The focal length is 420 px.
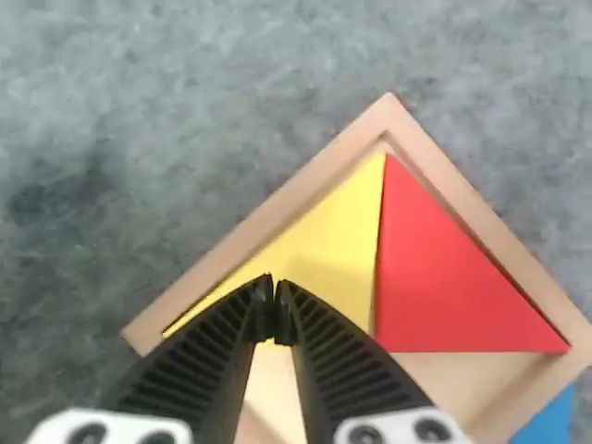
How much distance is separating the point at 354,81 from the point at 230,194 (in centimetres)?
6.0

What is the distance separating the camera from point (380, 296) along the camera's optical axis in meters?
0.142

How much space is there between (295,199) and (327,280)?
0.030 metres

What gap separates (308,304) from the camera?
0.113 metres

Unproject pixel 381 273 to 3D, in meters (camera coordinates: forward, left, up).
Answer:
(0.141, -0.026, -0.017)

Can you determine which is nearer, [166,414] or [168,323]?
[166,414]

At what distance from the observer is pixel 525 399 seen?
0.149 metres

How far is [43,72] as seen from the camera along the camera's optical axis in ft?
0.465

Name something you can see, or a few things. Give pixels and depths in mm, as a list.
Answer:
- red triangle (436, 278): 143 mm
- square wooden tray (277, 211): 140 mm
- yellow triangle (325, 251): 141 mm

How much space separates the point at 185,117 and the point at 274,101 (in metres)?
0.031

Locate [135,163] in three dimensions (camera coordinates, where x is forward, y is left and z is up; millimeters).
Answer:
(145, 59, 21)

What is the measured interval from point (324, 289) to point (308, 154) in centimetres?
4.8

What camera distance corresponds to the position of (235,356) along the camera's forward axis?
93 mm

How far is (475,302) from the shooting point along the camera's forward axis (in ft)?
0.471

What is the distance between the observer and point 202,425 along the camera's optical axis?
0.240 feet

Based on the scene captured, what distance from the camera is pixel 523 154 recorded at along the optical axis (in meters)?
0.154

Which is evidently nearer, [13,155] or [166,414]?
[166,414]
